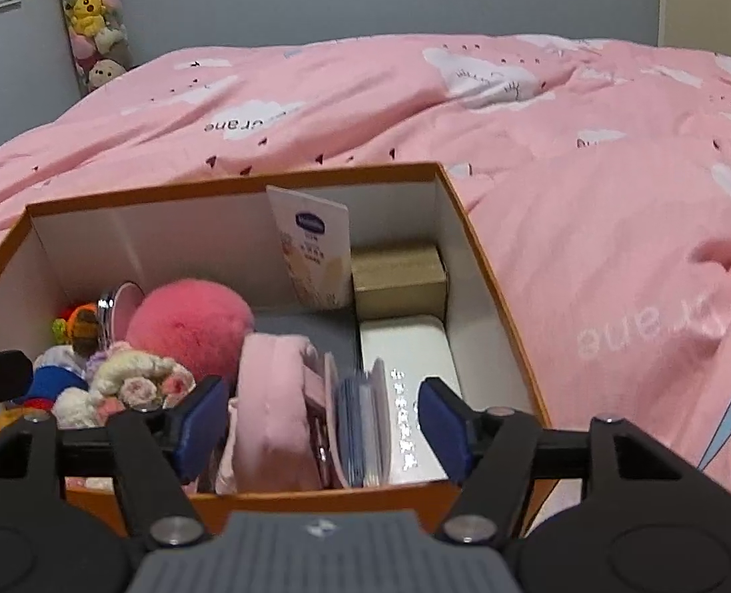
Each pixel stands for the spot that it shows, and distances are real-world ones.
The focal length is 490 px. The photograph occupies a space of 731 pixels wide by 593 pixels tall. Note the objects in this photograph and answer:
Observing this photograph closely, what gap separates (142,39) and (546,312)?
7.482 feet

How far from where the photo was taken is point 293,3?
1799mm

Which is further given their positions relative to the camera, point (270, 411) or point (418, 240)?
point (418, 240)

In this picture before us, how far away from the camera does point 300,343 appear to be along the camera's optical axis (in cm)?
20.5

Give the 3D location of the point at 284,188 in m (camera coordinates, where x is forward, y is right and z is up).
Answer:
(0.312, -0.051, 0.069)

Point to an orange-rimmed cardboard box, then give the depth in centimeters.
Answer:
(494, 287), 22.6 centimeters

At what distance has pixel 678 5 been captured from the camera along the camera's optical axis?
1497mm

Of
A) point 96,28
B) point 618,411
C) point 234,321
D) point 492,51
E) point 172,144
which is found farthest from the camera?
point 96,28

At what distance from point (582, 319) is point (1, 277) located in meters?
0.36

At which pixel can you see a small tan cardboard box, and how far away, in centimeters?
[398, 271], 32.3 centimeters

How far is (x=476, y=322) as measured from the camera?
261 mm

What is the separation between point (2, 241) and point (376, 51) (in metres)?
0.66

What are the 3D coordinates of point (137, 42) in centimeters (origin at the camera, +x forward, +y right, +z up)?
(190.5, -102.7, 116.1)

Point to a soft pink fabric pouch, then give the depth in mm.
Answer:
(275, 406), 177 mm

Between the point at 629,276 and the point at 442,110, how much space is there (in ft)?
1.56

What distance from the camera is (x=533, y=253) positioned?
317 millimetres

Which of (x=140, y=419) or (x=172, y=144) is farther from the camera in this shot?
(x=172, y=144)

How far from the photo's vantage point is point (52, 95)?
67.71 inches

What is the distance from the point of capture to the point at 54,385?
10.12 inches

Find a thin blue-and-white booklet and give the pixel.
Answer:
(364, 432)

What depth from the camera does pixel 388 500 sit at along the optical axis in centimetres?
15.8

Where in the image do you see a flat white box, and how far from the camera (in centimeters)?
(406, 352), 31.1 centimeters
